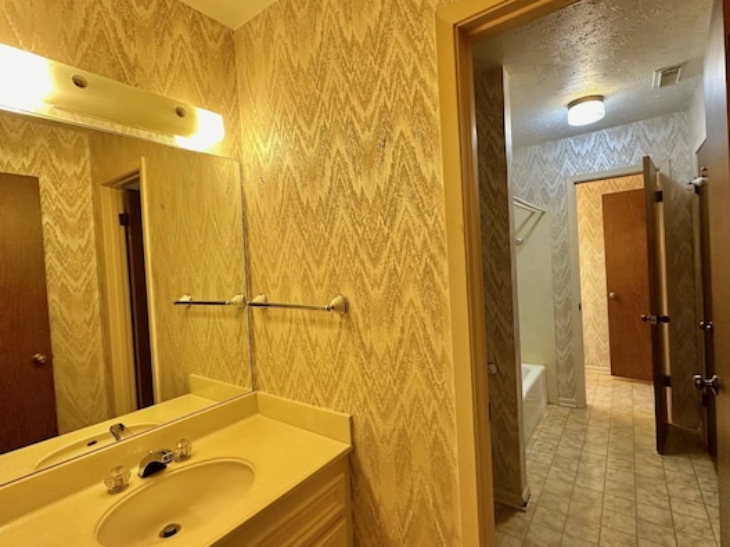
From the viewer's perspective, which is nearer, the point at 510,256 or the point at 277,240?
the point at 277,240

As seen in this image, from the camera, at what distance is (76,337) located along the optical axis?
3.64 feet

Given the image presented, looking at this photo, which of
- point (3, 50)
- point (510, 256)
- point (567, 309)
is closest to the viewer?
point (3, 50)

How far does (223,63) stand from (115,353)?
121 centimetres

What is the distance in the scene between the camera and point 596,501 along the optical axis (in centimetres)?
190

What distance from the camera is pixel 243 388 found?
1.52 m

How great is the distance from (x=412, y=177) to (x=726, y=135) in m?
0.77

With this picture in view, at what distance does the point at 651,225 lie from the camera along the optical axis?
7.51ft

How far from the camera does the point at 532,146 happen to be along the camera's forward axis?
3188 mm

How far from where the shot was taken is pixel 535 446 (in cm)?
251

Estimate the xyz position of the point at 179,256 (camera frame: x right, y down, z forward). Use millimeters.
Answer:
(-715, -66, 1379)

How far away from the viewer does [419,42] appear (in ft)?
3.27

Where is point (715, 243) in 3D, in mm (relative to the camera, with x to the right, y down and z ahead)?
(1120, -97, 1052)

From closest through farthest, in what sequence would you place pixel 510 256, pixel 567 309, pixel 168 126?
pixel 168 126 < pixel 510 256 < pixel 567 309

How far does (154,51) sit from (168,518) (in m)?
1.57

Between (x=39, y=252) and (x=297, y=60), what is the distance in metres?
1.03

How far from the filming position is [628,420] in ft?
9.13

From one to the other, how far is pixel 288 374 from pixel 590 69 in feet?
7.41

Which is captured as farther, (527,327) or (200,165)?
(527,327)

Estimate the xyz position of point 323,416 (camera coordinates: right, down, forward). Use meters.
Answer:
(-0.15, 0.53, 1.30)

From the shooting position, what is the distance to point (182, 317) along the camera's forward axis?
1383 mm

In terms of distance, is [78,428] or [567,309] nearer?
[78,428]

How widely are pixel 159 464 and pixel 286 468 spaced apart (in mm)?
399
